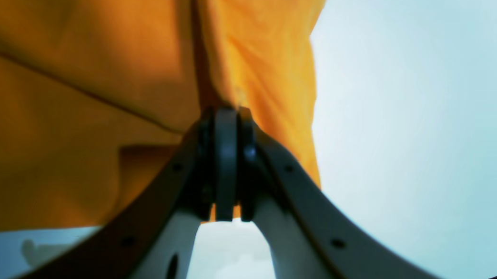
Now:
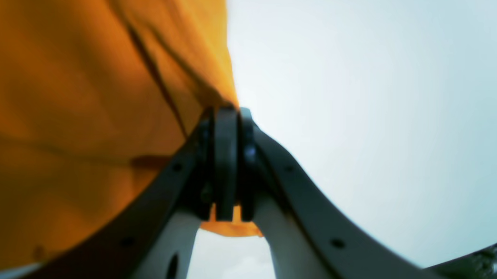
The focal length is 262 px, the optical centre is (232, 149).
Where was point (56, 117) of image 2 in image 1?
[149, 86]
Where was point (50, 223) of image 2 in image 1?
[122, 193]
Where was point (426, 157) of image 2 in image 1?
[477, 179]
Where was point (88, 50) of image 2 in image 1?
[193, 21]
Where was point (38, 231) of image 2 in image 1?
[109, 199]
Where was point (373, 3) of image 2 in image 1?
[459, 16]
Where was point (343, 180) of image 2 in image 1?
[397, 191]
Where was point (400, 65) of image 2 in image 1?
[471, 83]
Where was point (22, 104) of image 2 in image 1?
[118, 67]
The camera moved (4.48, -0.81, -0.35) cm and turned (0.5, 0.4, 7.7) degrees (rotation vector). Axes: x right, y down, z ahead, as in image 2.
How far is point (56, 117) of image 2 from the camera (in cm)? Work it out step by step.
Same point in image 1: (149, 86)
Lens distortion: small
With the camera's turn undone = (149, 86) rotated by (-0.5, -0.4, -7.7) degrees = (140, 100)
Parallax in x = 140 - 56 = 84 px
Pixels from centre = 140 - 232 = -92 px
Depth = (focal length * move right - pixels from centre * move ahead) / parallax = (262 * 4.48 - (-92) * (-0.35)) / 84 = (1173.76 - 32.2) / 84 = 1141.56 / 84 = 13.6 cm
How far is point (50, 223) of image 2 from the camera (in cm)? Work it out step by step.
Same point in image 1: (122, 193)
Lens distortion: small
With the camera's turn undone = (122, 193) rotated by (-0.5, -0.4, -7.7) degrees = (127, 210)
Parallax in x = 127 - 50 = 77 px
Pixels from centre = 127 - 232 = -105 px
Depth = (focal length * move right - pixels from centre * move ahead) / parallax = (262 * 4.48 - (-105) * (-0.35)) / 77 = (1173.76 - 36.75) / 77 = 1137.01 / 77 = 14.8 cm
